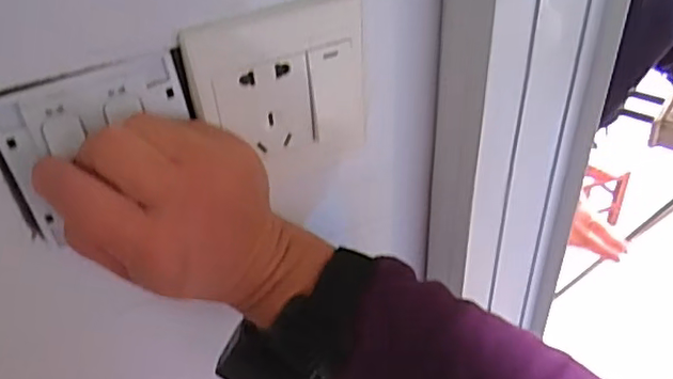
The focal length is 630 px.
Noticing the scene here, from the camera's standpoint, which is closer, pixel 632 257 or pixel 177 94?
pixel 177 94

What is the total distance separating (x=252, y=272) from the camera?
0.288 metres

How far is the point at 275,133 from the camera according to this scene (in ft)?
1.004

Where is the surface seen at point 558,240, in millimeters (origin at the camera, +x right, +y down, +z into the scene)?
(144, 34, 421)

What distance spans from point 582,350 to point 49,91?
1891 millimetres

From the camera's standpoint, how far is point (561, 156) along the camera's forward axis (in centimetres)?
38.1

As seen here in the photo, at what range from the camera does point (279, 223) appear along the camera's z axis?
30.9 cm

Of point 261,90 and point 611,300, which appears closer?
point 261,90

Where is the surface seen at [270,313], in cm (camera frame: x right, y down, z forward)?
(-3.1, 5.9, 29.7)

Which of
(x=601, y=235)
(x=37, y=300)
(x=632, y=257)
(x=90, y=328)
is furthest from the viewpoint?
(x=632, y=257)

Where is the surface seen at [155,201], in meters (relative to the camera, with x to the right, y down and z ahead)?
(-0.072, 0.005, 0.247)

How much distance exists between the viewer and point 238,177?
10.77 inches

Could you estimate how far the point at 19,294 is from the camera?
895 millimetres

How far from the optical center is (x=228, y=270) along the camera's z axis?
0.915ft

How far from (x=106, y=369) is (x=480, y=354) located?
3.136 ft

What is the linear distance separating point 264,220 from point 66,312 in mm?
817

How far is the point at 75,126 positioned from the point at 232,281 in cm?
9.6

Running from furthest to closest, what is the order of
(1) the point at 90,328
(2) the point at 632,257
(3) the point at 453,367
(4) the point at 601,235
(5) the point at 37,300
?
(2) the point at 632,257 > (1) the point at 90,328 > (5) the point at 37,300 > (4) the point at 601,235 > (3) the point at 453,367

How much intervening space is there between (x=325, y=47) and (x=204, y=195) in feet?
0.297

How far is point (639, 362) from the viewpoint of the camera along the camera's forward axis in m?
1.742

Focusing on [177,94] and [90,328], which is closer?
[177,94]

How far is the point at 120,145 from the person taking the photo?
0.804ft

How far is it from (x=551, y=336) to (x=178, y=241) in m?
1.872
